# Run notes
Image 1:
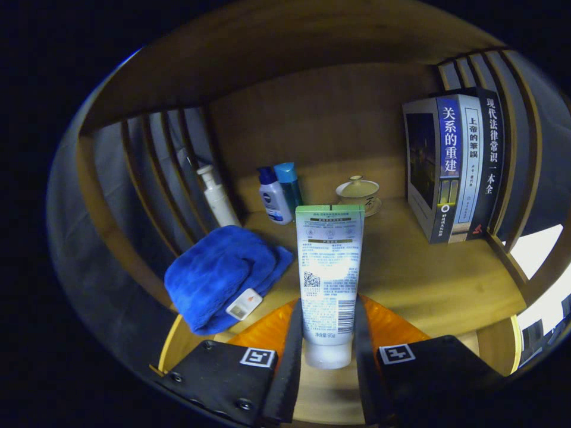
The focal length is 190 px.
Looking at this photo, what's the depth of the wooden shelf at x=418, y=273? about 0.197 meters
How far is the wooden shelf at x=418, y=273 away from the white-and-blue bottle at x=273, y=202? about 0.299 meters
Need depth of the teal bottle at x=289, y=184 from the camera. about 0.358 meters
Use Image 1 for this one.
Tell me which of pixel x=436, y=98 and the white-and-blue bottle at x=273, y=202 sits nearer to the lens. pixel x=436, y=98
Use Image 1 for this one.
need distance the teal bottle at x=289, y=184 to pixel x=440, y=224 about 0.267 meters
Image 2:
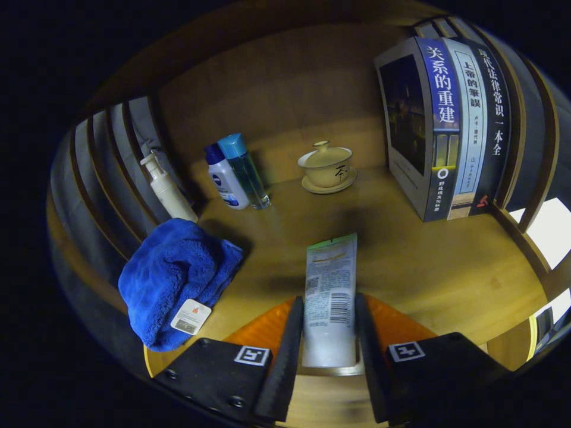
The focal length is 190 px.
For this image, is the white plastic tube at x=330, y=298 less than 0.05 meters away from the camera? no
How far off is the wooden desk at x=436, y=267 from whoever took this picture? about 0.132 meters
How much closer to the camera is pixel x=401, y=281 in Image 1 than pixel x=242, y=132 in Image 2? 0.136 meters
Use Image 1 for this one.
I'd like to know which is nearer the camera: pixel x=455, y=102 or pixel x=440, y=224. pixel x=455, y=102
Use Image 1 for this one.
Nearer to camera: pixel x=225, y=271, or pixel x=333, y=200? pixel x=225, y=271
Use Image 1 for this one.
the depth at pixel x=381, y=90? about 0.275 meters
